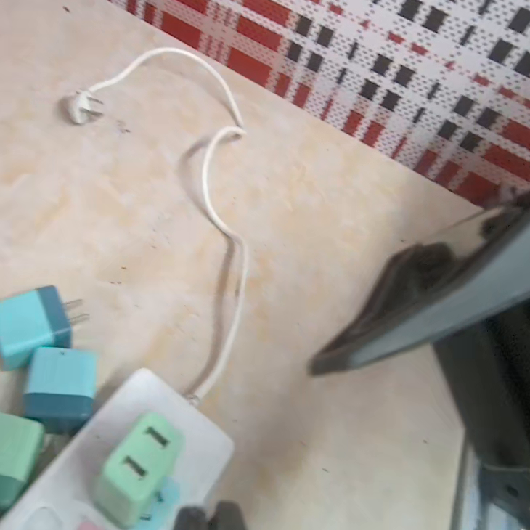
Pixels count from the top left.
Give me the range from the camera to the light green plug.
236 millimeters.

Compared to 18 millimeters, is the light green plug wider?
Yep.

